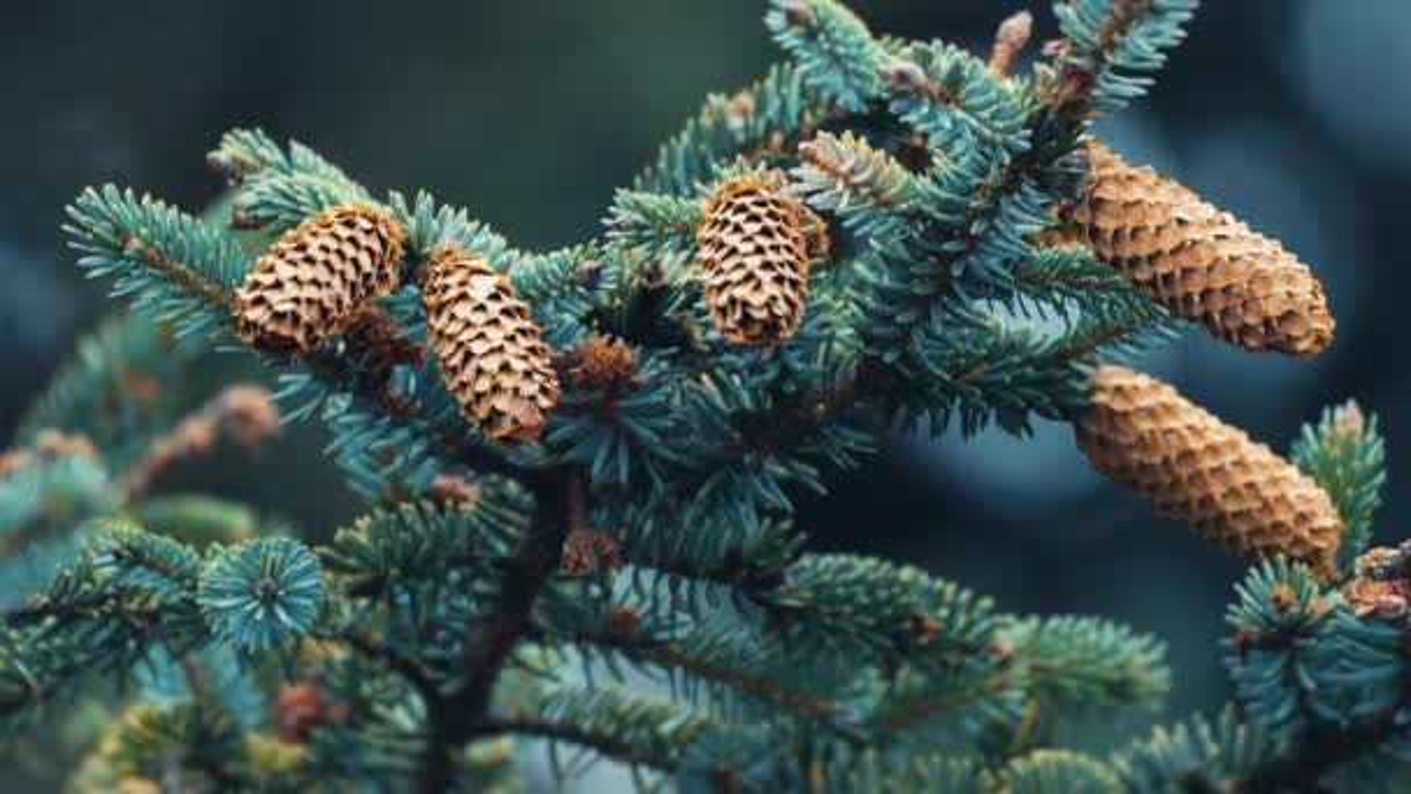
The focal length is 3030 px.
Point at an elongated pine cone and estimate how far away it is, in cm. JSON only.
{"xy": [1196, 258], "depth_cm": 84.3}
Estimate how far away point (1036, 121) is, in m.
0.829
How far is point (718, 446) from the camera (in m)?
0.889
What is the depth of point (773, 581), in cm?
94.1
